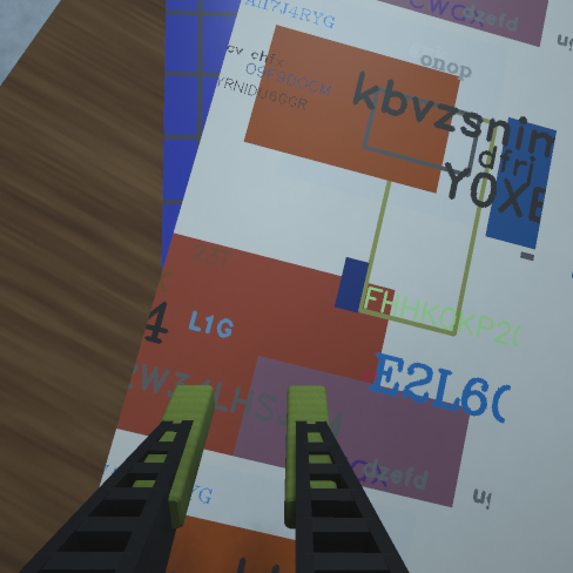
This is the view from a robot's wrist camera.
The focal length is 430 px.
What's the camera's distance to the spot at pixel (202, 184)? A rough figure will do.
16 cm

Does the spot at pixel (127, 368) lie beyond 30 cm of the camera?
no

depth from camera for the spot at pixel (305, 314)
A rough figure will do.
16 cm

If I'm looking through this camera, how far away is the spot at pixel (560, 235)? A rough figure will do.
17 cm

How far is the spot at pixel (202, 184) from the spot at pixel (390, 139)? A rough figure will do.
8 cm

